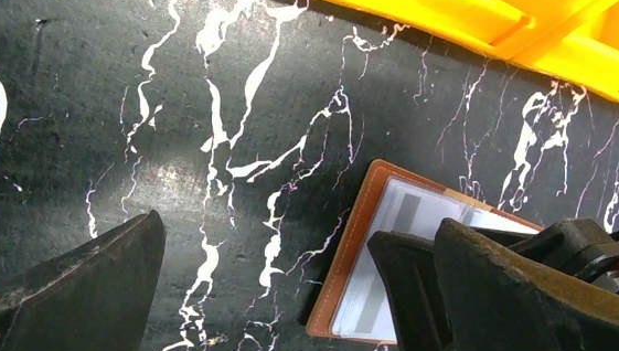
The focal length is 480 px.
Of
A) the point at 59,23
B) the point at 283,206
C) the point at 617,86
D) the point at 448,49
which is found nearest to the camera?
the point at 59,23

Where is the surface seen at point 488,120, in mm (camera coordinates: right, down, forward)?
(110, -34, 295)

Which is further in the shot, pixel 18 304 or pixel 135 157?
pixel 135 157

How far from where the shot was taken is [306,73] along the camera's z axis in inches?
8.96

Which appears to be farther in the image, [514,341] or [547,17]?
[547,17]

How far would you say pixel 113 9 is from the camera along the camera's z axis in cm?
18.1

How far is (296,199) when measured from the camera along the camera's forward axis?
245mm

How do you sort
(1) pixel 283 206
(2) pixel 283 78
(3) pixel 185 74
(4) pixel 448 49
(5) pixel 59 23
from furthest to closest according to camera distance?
(4) pixel 448 49
(1) pixel 283 206
(2) pixel 283 78
(3) pixel 185 74
(5) pixel 59 23

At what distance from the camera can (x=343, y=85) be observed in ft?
0.784

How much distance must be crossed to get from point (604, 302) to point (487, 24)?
0.547ft

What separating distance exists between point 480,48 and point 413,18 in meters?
0.044

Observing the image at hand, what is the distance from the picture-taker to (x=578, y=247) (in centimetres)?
15.4

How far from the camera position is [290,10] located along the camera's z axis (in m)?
0.215

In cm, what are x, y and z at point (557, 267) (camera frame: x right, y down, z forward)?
(8.3, 3.1, 16.0)

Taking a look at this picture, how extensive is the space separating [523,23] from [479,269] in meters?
0.155

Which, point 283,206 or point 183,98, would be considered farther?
point 283,206

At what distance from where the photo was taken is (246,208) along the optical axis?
233 millimetres

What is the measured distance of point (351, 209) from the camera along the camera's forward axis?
26.4 centimetres

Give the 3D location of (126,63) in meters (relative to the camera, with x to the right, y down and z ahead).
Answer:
(-0.074, -0.045, 0.189)

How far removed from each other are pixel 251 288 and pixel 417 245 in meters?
0.088

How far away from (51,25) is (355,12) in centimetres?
13.4

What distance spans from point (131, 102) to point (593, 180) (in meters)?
0.340

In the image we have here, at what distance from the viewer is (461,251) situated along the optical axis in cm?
12.4
